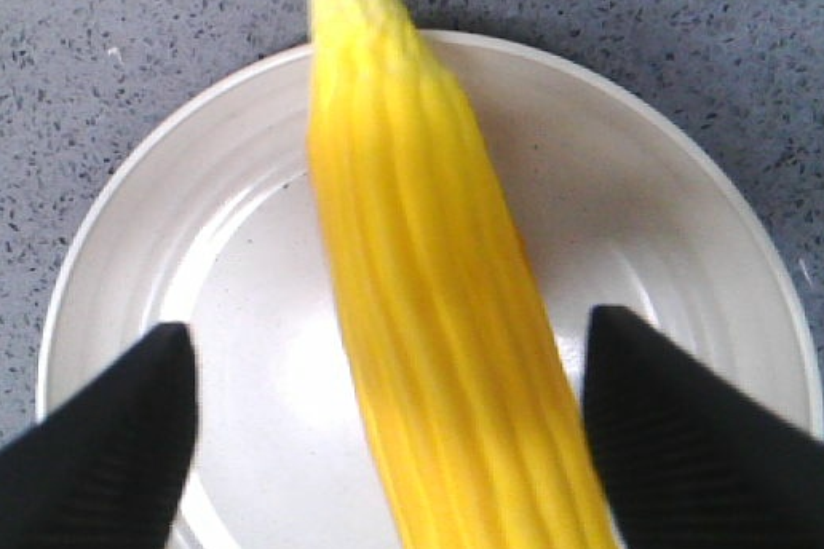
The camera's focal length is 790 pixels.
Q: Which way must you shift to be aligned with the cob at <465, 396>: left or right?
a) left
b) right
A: b) right
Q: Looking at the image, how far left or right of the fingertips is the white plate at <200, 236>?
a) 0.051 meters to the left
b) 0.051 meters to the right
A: a) 0.051 meters to the left
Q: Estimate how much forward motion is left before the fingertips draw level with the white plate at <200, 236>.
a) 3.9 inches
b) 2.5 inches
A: a) 3.9 inches
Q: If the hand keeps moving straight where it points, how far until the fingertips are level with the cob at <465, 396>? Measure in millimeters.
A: 12 millimeters
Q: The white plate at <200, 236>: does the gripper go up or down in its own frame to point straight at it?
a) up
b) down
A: b) down
